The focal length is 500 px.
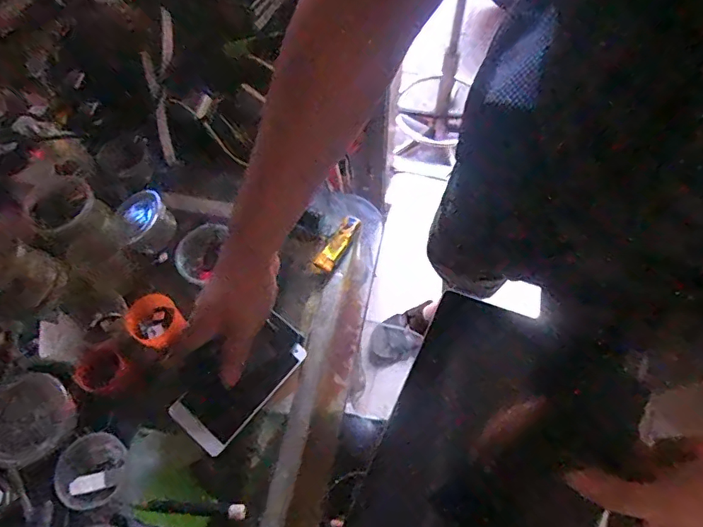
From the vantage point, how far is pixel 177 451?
0.525 meters

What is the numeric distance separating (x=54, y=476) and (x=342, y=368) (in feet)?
0.969

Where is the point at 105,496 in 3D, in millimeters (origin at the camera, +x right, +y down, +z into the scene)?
(-235, 222, 479)

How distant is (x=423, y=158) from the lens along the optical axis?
1.925 meters

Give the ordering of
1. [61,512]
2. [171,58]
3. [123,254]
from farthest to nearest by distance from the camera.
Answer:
[171,58] → [123,254] → [61,512]

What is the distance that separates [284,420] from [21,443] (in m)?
0.247

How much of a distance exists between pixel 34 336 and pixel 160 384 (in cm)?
14.2

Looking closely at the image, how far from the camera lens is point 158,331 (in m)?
0.541

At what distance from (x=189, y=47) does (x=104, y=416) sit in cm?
52.9

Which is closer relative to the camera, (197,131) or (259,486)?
(259,486)

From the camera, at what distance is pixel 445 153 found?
1.927 meters

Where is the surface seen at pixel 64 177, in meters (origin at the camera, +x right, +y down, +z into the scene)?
(-0.370, -0.110, 0.625)

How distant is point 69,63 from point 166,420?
0.566 m

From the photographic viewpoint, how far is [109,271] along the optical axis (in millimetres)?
588

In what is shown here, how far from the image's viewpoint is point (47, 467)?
0.461 meters

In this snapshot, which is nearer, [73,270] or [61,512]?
[61,512]

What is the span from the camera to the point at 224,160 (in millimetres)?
794

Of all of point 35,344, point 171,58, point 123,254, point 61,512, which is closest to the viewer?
point 61,512

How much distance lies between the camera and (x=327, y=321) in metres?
0.583

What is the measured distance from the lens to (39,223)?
57.6cm

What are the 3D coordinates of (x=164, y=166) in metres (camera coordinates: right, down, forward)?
(-0.282, -0.146, 0.737)

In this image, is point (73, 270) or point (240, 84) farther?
point (240, 84)

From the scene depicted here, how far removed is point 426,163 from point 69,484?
1.653m
